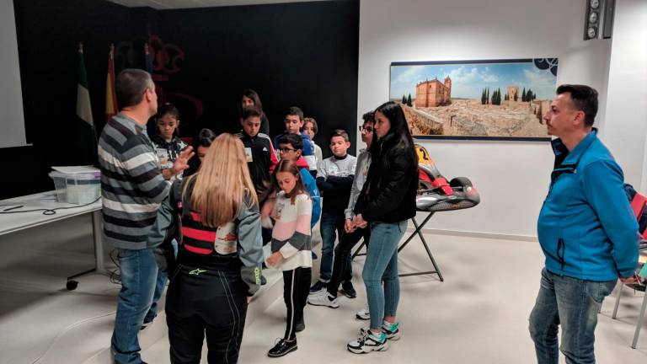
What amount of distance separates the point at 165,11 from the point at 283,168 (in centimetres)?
489

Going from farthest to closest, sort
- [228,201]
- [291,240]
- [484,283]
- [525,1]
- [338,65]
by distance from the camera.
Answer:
[338,65], [525,1], [484,283], [291,240], [228,201]

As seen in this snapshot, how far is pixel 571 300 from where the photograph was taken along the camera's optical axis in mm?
1719

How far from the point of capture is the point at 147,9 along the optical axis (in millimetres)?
6195

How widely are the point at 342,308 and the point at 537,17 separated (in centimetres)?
379

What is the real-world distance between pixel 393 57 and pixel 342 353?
3.70 metres

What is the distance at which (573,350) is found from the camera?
1760mm

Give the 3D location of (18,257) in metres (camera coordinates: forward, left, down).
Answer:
(4.13, 2.80, 0.69)

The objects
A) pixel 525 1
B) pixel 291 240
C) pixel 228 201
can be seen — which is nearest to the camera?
pixel 228 201

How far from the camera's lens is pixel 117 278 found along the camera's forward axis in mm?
3545

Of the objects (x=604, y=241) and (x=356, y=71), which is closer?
(x=604, y=241)

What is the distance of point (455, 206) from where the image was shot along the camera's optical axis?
3.71 m

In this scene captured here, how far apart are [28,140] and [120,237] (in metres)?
3.86

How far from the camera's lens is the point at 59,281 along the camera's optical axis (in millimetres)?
3553

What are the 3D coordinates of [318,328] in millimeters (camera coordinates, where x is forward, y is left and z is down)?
(3021, 37, 983)

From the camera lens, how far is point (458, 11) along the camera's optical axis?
5.06 metres

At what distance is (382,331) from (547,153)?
3376 mm

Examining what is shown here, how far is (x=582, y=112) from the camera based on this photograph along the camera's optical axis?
5.64ft

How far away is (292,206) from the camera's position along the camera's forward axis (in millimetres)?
2518

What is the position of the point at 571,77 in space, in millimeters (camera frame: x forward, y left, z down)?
(4840, -2673, -1121)

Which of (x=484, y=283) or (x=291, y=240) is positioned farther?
(x=484, y=283)

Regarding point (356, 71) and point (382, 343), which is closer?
point (382, 343)

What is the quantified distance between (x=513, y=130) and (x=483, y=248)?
1.38 metres
